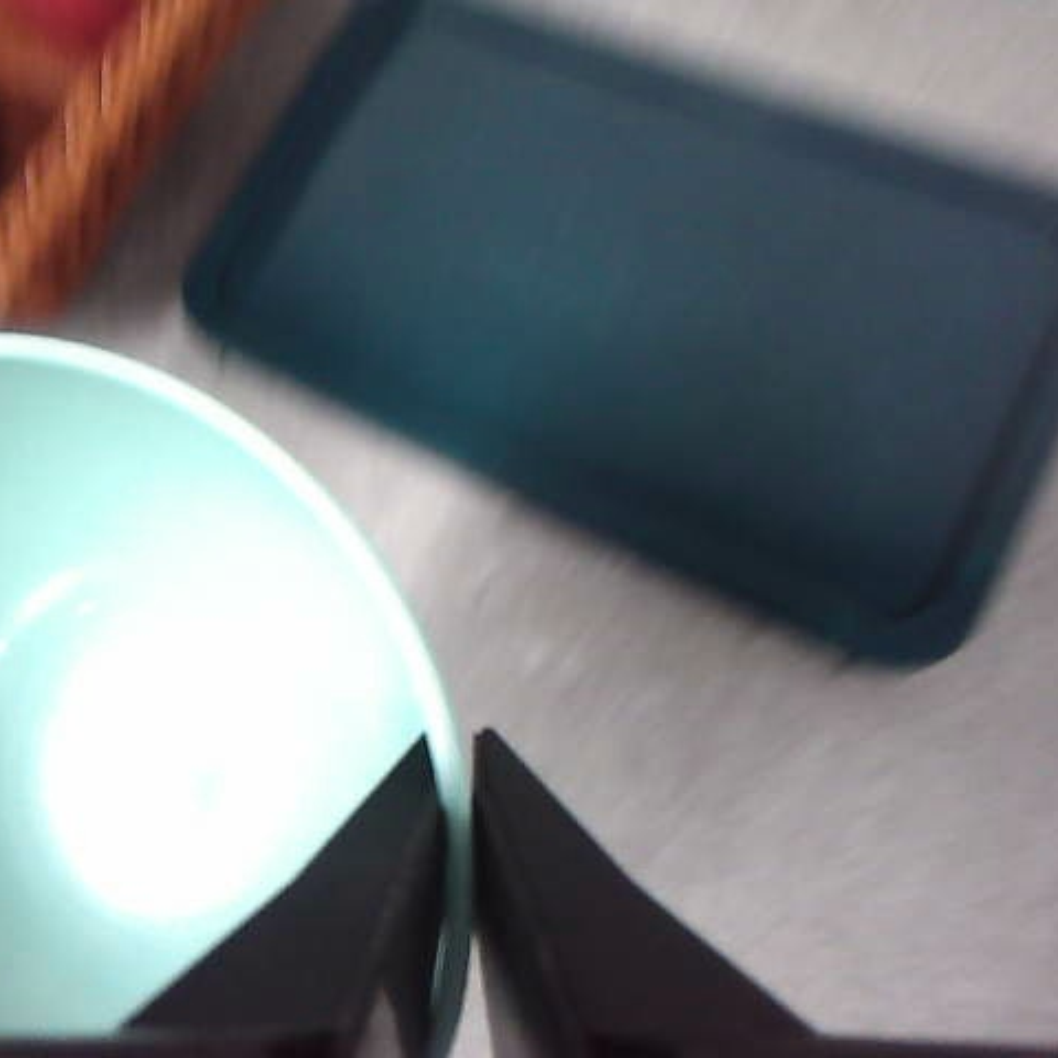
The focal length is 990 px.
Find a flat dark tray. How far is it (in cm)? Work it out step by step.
Position in the image: (657, 329)
Edges: (289, 109), (1046, 468)
Apparent span = sqrt((1046 - 289)^2 + (468 - 109)^2) = 838 px
True span ≈ 27.0 cm
Distance from the camera = focal length * true span / apparent span = 990 * 27.0 / 838 = 31.9 cm
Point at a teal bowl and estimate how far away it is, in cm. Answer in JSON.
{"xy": [20, 704], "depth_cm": 16.9}
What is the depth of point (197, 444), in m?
0.135
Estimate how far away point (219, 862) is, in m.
0.164
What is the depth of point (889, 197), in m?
0.309
